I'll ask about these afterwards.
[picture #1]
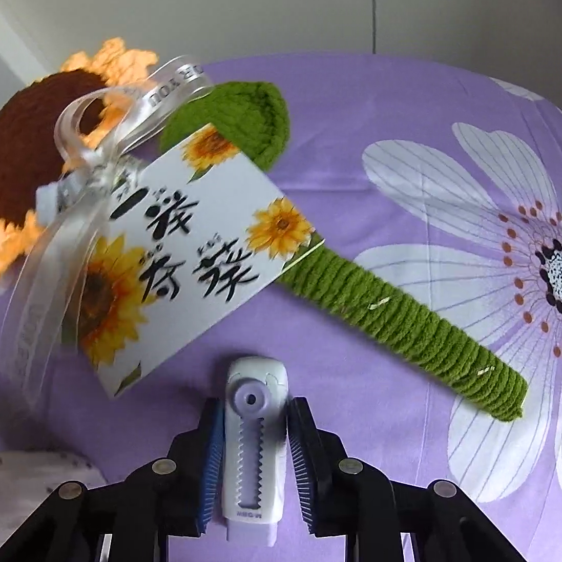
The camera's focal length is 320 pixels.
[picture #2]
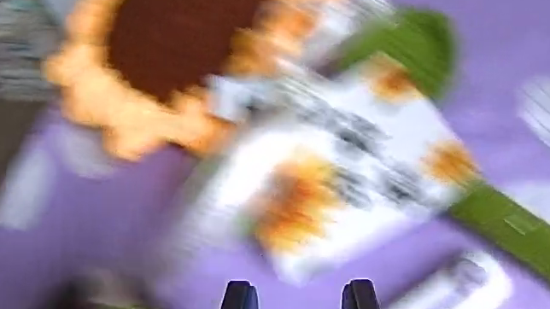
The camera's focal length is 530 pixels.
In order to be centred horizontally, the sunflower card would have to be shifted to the left.
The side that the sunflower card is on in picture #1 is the left.
